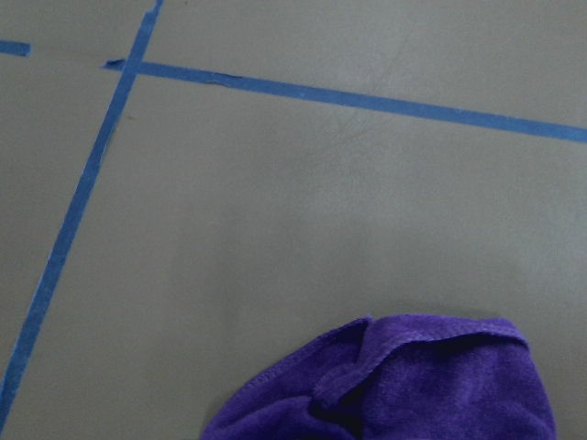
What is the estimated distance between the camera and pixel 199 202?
244 mm

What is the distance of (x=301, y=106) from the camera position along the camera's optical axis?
10.41 inches

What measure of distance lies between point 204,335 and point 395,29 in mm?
228

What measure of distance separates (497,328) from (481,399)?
0.108 feet

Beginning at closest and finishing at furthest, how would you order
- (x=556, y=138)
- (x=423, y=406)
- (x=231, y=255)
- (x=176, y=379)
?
1. (x=423, y=406)
2. (x=176, y=379)
3. (x=231, y=255)
4. (x=556, y=138)

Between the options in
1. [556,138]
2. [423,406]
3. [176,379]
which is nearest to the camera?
[423,406]

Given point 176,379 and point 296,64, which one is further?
point 296,64

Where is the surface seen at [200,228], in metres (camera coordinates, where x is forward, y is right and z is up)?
(0.239, -0.053, -0.006)

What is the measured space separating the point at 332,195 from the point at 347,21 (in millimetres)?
128

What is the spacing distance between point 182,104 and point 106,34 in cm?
7.8

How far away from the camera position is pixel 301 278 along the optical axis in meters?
0.229

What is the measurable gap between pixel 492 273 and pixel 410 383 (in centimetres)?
8.2

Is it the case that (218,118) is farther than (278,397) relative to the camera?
Yes

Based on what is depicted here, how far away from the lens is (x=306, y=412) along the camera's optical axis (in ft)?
0.632

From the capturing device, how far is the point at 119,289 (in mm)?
228

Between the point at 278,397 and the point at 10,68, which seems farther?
the point at 10,68

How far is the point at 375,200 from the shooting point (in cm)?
24.4

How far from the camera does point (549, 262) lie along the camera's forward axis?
0.759ft

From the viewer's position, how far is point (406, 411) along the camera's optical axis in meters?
0.183

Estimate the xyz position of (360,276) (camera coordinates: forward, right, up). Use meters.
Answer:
(0.230, 0.036, -0.031)

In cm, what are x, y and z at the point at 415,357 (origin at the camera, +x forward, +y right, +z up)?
(19.2, 5.5, -6.3)

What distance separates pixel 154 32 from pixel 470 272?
25.0 cm

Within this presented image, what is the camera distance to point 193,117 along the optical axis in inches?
10.33
